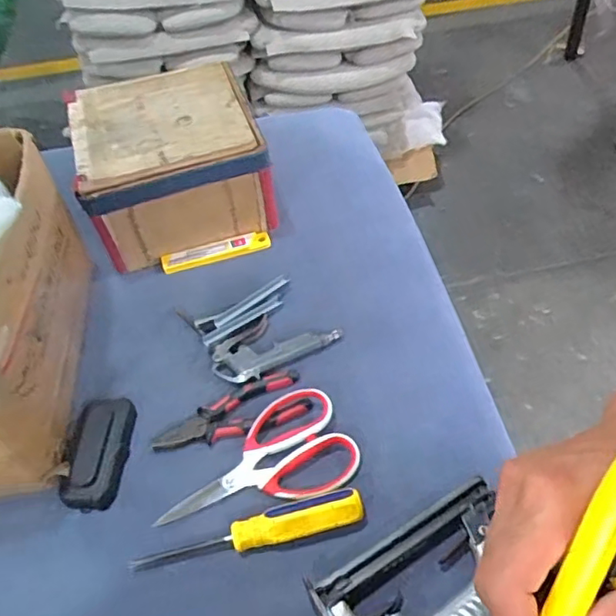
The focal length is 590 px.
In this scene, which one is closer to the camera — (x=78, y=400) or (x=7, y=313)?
(x=7, y=313)

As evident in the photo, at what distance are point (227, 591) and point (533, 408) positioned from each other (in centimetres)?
109.9

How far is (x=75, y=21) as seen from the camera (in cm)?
137.8

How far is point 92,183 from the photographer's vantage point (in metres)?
0.63

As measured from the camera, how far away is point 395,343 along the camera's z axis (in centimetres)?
64.5

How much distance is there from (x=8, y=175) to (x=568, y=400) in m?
1.28

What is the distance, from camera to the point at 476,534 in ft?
1.60

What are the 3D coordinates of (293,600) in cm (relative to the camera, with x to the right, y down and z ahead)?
(-1.2, 24.0, 48.5)

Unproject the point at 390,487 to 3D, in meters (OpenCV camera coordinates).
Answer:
(0.074, 0.163, 0.538)

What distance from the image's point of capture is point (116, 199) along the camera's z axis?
640mm

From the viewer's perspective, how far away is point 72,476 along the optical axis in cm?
53.7

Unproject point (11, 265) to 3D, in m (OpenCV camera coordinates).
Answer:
(-0.246, -0.035, 0.491)

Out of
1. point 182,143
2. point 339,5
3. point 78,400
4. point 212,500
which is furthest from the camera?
point 339,5

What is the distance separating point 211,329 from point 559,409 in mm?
1051

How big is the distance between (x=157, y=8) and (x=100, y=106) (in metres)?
0.79

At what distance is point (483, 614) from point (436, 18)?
2645mm

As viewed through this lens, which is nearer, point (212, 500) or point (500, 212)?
point (212, 500)

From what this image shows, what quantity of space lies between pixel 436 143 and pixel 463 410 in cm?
155.4

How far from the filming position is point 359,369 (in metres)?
0.62

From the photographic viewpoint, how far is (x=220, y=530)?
1.692 feet

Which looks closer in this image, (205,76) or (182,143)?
(182,143)

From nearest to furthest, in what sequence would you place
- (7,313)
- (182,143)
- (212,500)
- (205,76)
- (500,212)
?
1. (7,313)
2. (212,500)
3. (182,143)
4. (205,76)
5. (500,212)

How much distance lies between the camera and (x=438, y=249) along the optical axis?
5.660 feet
